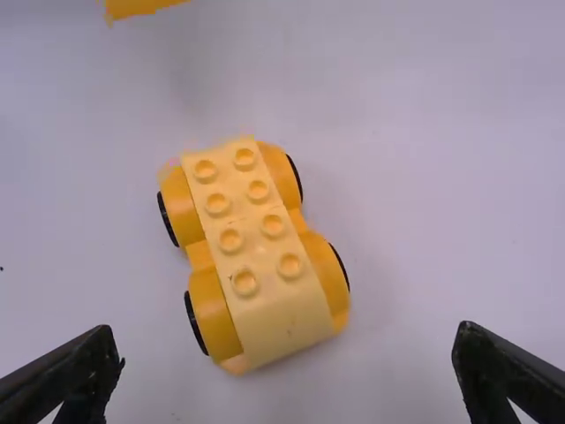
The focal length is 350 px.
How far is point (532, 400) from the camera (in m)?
0.065
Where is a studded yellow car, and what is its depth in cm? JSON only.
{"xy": [255, 255], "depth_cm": 12.1}
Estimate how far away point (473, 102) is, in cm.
21.2
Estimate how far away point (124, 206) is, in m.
0.173
